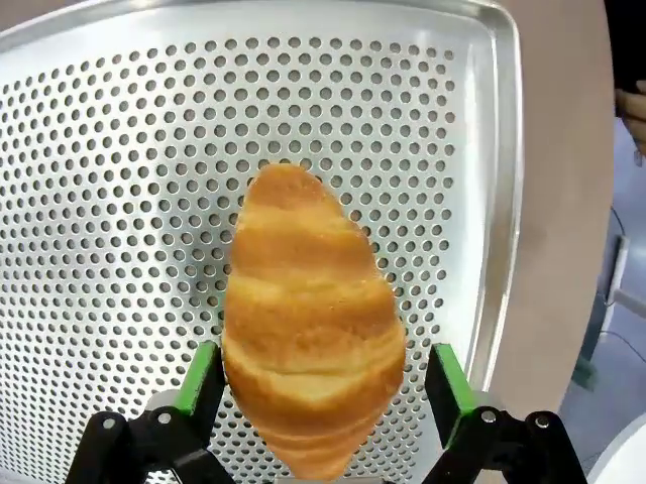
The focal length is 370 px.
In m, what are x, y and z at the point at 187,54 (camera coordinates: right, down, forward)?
(-0.054, -0.076, 0.122)

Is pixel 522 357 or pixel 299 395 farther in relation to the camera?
pixel 522 357

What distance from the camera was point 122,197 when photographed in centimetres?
13.4

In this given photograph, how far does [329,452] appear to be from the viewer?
0.114 metres

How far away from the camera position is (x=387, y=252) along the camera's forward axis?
0.154m

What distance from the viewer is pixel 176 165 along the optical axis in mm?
134

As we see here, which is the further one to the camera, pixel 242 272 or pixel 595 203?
pixel 595 203

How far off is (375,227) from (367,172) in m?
0.023

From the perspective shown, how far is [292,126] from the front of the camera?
13.6cm

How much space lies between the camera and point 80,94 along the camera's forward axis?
11.9cm

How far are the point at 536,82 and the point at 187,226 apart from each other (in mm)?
173

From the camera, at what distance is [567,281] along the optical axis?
174 millimetres

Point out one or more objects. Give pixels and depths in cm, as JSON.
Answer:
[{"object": "perforated metal tray", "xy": [121, 152], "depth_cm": 12.9}]

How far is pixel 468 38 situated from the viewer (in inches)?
5.22

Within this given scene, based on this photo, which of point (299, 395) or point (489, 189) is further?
point (489, 189)

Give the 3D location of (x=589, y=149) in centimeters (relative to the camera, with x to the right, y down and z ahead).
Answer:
(14.4, -5.4, 15.5)

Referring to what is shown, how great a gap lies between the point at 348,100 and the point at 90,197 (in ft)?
0.378

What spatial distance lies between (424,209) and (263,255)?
7.6 centimetres
